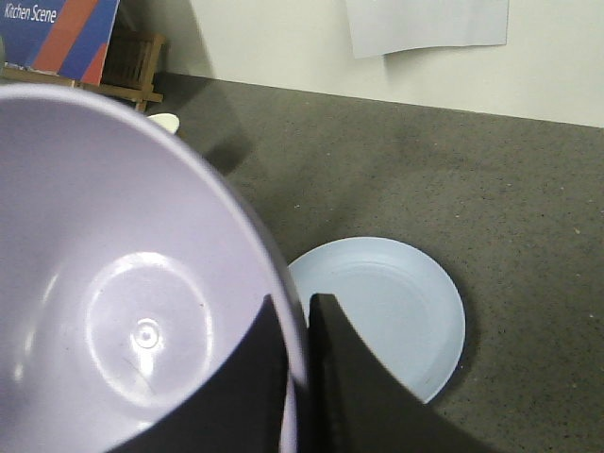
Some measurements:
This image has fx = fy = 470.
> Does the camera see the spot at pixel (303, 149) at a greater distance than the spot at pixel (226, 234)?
Yes
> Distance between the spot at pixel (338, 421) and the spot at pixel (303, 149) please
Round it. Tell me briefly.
72 cm
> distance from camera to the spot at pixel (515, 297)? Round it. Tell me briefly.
49 cm, roughly.
